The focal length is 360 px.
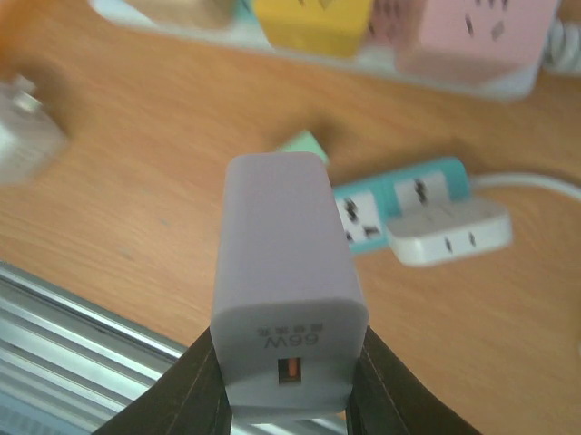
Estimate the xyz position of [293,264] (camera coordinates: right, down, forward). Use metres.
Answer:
(0.001, 0.009, 0.067)

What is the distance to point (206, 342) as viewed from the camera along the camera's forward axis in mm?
75

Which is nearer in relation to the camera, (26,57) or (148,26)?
(148,26)

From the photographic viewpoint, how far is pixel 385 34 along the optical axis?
22.8 centimetres

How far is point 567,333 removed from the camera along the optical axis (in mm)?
284

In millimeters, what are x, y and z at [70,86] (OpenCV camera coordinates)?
(-173, -102, 280)

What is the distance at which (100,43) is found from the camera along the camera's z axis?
27.2cm

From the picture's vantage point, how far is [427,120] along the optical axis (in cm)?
26.4

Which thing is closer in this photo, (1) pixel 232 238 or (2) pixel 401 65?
(1) pixel 232 238

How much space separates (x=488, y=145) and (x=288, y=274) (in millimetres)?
256

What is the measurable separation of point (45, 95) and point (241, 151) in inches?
6.48

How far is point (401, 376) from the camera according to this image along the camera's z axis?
0.216 feet

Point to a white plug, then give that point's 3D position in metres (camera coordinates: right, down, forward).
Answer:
(449, 231), at (0.086, 0.009, 0.190)

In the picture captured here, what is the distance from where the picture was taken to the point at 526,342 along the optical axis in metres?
0.288

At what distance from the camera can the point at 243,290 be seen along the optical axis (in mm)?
62

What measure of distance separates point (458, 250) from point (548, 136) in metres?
0.142

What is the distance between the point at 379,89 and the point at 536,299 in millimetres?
207
